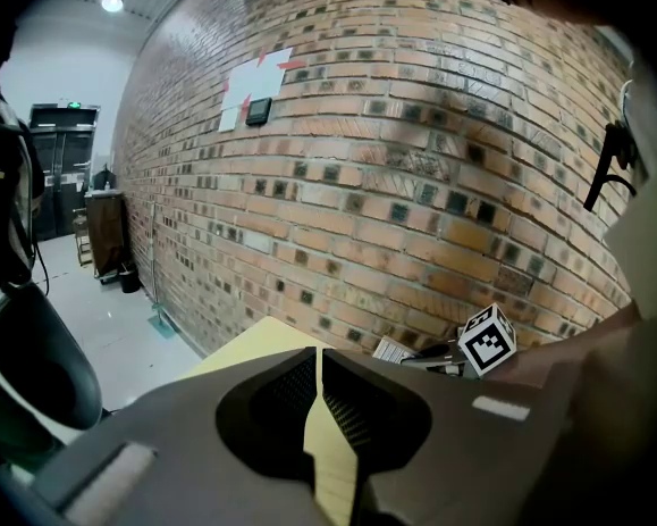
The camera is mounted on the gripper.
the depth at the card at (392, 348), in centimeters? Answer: 31.0cm
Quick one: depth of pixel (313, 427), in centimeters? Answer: 27.5cm
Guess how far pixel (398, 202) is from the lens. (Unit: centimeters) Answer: 37.4cm
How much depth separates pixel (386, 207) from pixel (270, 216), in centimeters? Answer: 11.8cm
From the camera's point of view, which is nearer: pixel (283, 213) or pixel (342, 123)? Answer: Pixel (342, 123)
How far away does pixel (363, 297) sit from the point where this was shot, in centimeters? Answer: 45.7cm
